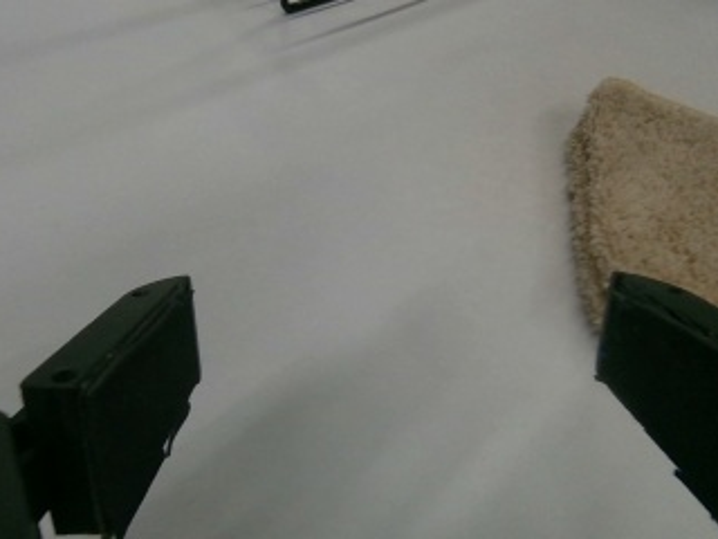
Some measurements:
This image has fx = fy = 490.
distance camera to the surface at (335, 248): 16.6 cm.
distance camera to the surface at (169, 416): 8.0 cm.
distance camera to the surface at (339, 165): 19.0 cm.
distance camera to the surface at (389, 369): 14.3 cm.
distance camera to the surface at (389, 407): 13.7 cm.
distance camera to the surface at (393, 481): 12.5 cm.
